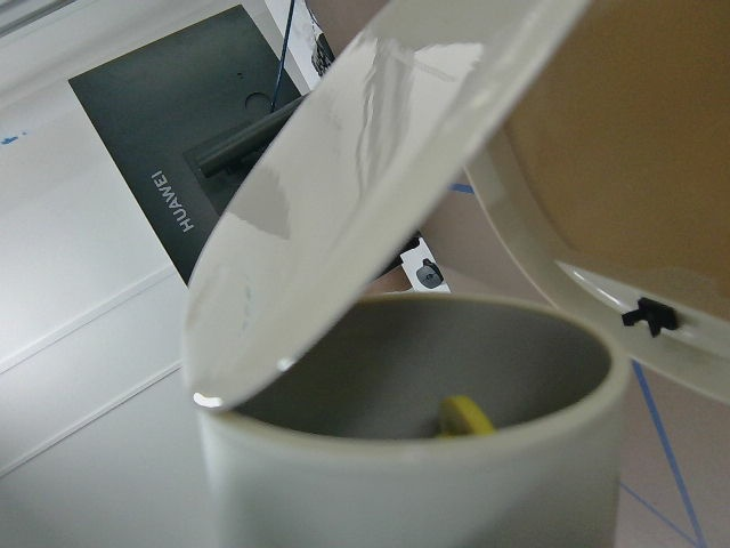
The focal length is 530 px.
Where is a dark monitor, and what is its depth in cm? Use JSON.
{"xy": [171, 171], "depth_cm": 83.9}
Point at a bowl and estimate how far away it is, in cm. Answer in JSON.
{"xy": [376, 171], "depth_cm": 9.3}
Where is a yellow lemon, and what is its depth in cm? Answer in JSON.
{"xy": [464, 416], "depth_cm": 12.7}
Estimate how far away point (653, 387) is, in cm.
44.5
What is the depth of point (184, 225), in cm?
82.7
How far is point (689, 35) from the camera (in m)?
0.165
